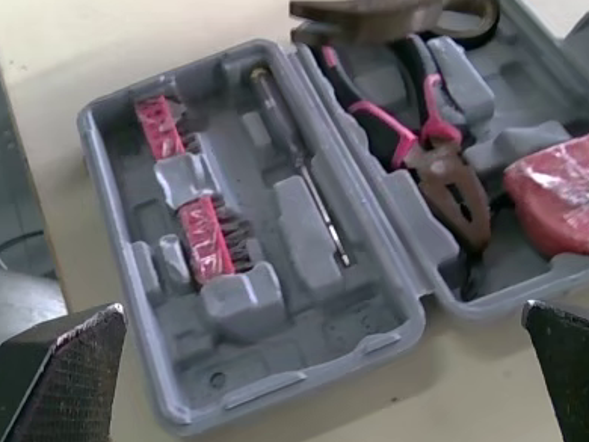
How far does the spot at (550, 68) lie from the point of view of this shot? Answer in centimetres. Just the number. 31.8
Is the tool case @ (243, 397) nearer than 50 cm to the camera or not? yes
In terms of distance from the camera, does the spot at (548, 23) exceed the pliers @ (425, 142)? yes
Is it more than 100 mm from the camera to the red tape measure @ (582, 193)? yes
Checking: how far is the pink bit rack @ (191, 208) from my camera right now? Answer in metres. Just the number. 0.290
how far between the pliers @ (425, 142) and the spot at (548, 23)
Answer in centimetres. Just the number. 12.3
